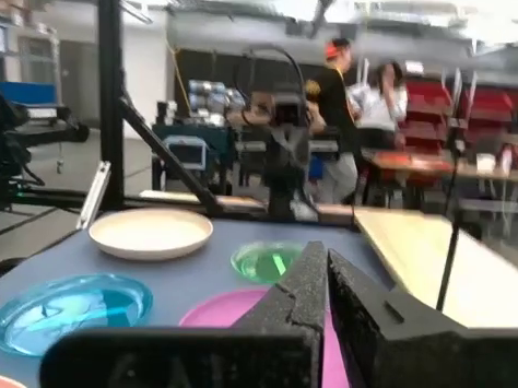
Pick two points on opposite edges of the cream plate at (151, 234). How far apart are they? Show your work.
Actual size ≈ 19.0 cm
Opposite edges: (90, 234), (210, 234)
Size in the image = 210 - 90 = 120 px
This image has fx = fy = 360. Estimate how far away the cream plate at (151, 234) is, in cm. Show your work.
Depth = focal length × actual size / size in the image = 360 × 19.0 / 120 = 57.0 cm
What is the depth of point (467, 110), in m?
4.146
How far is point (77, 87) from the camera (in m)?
4.519
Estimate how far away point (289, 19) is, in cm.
455.6
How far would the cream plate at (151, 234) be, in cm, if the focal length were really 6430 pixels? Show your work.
Depth = focal length × actual size / size in the image = 6430 × 19.0 / 120 = 1018.1 cm
